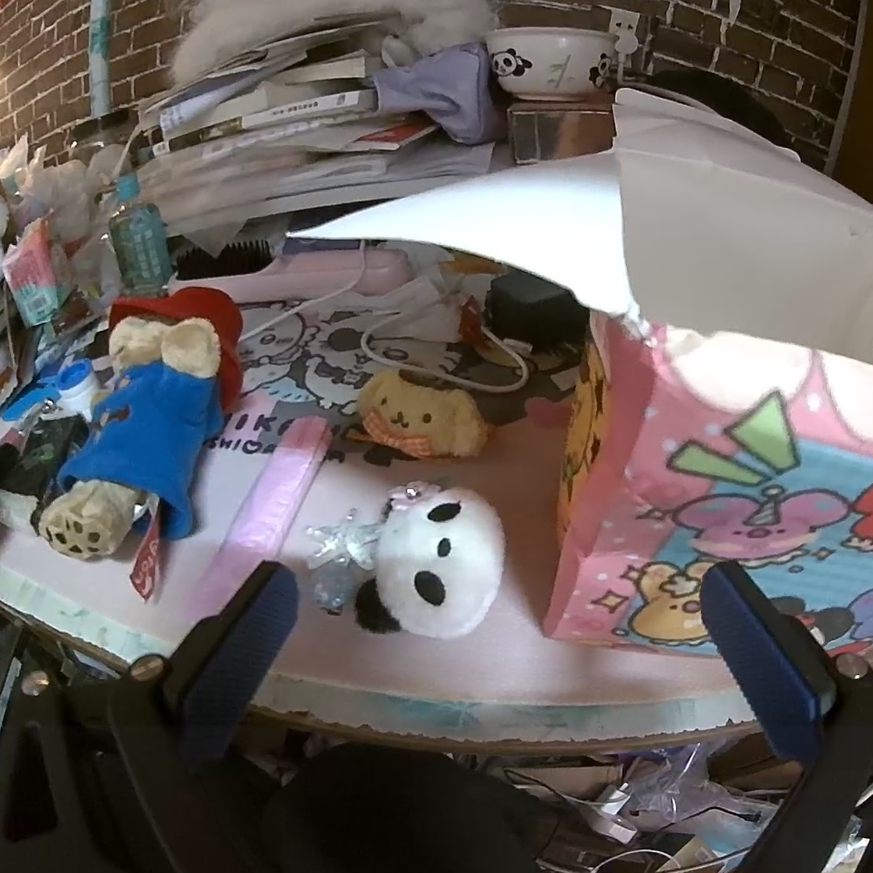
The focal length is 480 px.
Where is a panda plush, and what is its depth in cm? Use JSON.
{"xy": [434, 584], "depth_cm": 15.4}
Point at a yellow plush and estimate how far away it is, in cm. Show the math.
Pixel: (425, 422)
Opposite edges: (411, 455), (432, 387)
Size in the image = sqrt((432 - 411)^2 + (455 - 387)^2) = 71 px
True size ≈ 3.3 cm
Distance from the camera = focal length * true size / size in the image = 480 * 3.3 / 71 = 22.3 cm
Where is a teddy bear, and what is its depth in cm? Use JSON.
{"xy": [174, 349], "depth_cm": 16.3}
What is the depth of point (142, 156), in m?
0.35
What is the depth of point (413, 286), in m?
0.33
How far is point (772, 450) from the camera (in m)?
0.08
